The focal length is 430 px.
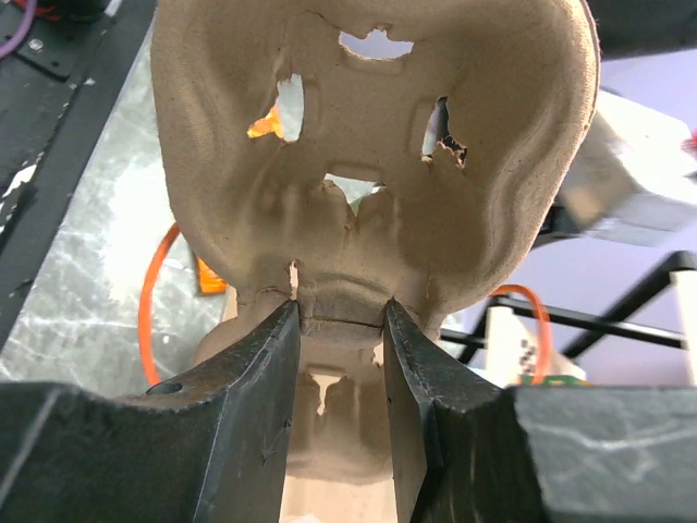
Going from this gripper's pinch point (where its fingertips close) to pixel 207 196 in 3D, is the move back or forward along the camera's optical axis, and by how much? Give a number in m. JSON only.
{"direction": "back", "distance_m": 0.030}

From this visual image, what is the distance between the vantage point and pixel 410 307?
0.14 meters

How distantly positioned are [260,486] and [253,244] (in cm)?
7.1

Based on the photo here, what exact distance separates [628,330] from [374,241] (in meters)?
0.53

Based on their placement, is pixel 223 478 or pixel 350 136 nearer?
pixel 223 478

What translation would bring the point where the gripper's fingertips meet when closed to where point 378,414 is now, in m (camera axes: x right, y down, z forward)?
(0.014, 0.042, 0.017)

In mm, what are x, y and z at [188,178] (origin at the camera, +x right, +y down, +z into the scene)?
(-44, -21, 113)

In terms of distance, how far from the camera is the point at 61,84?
1.493 ft

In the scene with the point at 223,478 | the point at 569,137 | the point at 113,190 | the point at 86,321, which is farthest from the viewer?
the point at 113,190

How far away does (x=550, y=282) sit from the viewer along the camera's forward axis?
0.79m

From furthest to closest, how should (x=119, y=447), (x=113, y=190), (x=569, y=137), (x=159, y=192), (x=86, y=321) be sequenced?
(x=159, y=192) > (x=113, y=190) > (x=86, y=321) > (x=569, y=137) > (x=119, y=447)

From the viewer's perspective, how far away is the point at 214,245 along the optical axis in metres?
0.13

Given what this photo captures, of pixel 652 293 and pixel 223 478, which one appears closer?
pixel 223 478

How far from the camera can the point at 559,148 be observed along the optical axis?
10.2 cm

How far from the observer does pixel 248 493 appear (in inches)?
3.19

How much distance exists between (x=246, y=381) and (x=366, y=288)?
2.55 inches

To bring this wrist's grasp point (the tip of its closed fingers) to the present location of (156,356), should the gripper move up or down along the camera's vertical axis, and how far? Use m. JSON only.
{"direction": "down", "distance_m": 0.087}

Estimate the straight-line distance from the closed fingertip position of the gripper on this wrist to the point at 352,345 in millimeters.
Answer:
13

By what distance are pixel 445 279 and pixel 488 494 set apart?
0.10 meters

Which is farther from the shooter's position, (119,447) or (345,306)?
(345,306)

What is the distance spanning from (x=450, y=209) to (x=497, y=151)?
2.9 centimetres

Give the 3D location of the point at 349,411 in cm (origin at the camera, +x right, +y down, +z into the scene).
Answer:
(-0.3, 5.9, 16.7)

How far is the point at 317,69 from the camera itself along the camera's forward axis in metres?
0.12

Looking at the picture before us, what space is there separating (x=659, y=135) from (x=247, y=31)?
0.461 ft

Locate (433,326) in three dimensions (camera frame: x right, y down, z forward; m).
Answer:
(0.026, 0.023, 0.145)

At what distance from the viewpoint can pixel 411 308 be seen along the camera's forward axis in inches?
5.64

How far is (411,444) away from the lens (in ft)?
0.23
